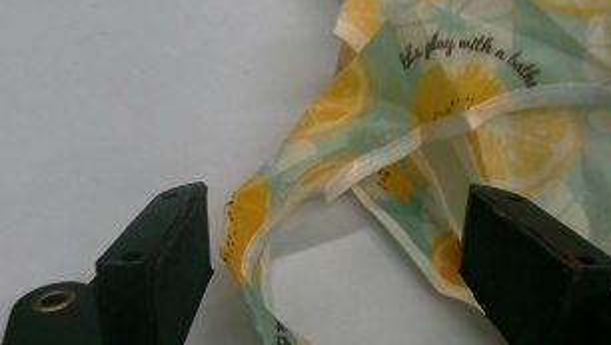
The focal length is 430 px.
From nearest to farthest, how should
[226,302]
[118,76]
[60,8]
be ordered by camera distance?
1. [226,302]
2. [118,76]
3. [60,8]

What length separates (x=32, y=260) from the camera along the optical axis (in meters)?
0.158

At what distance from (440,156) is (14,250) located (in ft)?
0.544

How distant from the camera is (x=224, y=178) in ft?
0.627

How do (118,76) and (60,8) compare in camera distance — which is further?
(60,8)

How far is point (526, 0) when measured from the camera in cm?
17.1

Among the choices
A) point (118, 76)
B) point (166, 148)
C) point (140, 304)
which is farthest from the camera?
point (118, 76)

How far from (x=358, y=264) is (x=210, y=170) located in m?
0.076

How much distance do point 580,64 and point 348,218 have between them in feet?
0.350

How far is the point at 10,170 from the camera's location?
180 millimetres

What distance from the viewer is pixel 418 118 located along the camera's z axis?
171 millimetres

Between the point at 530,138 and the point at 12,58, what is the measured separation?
0.245 meters

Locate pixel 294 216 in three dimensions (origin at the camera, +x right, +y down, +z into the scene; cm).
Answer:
(-0.5, 1.9, 18.4)

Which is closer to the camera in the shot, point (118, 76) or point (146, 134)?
point (146, 134)

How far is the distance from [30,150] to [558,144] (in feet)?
0.713

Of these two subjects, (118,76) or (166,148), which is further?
(118,76)

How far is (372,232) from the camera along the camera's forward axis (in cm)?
18.4

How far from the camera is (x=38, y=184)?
0.177 m

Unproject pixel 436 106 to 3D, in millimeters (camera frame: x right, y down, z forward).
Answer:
(50, -25, 167)

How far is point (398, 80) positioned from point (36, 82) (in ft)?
0.570

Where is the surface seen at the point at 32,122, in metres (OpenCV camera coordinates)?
(-0.125, -0.023, 0.196)

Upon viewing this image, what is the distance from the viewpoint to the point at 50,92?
0.209 metres

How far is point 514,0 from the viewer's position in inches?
6.73
